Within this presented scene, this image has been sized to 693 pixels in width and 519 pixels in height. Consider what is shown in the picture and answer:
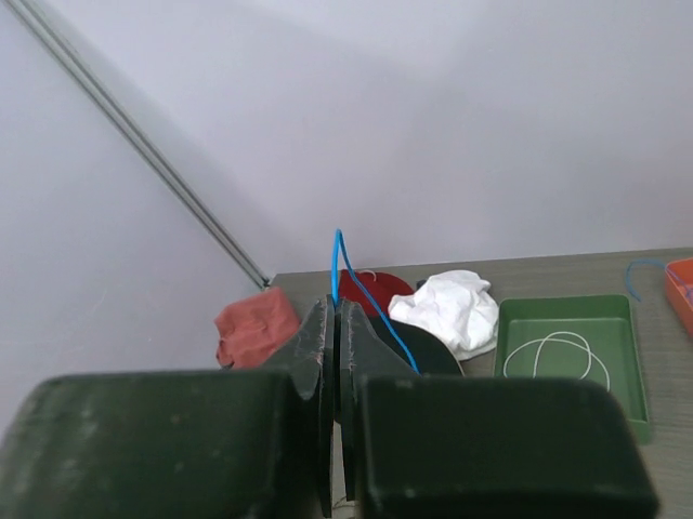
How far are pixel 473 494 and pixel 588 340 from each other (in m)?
0.718

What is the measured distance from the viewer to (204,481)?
2.9 cm

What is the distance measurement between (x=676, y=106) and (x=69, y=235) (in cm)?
97.2

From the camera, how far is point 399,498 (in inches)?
1.14

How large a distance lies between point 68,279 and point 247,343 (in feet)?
1.140

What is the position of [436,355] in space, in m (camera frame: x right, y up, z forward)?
(0.141, -0.153, 0.672)

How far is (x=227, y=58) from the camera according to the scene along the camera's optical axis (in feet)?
2.262

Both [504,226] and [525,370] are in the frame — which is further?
[504,226]

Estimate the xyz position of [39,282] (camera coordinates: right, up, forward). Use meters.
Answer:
(-0.539, -0.042, 0.732)

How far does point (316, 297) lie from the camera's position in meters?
1.000

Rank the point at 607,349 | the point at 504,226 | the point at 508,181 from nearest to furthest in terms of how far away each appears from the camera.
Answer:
the point at 607,349, the point at 508,181, the point at 504,226

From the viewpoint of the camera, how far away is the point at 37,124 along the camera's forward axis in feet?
2.433

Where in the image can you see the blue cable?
[335,283]

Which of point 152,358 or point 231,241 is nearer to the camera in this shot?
point 152,358

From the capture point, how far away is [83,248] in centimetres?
79.6

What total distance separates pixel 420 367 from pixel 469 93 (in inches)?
16.44

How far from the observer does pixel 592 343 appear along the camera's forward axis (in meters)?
0.636

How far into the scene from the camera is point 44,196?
74.6 cm
